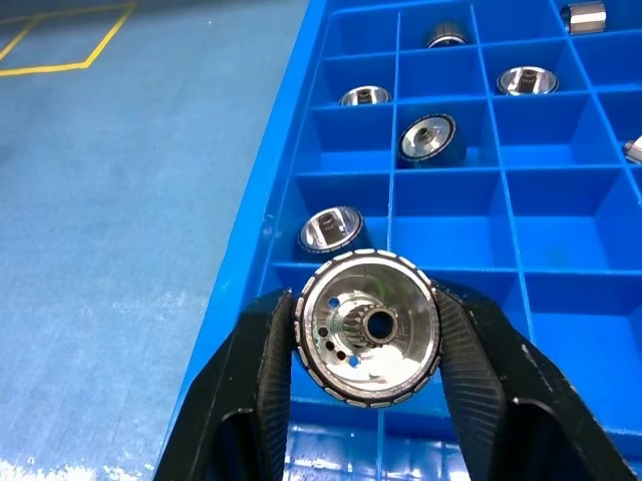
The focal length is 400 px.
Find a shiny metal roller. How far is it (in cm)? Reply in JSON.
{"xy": [367, 360], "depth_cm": 9.6}
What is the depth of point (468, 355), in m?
0.075
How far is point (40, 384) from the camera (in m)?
0.222
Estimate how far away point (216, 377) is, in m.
0.069
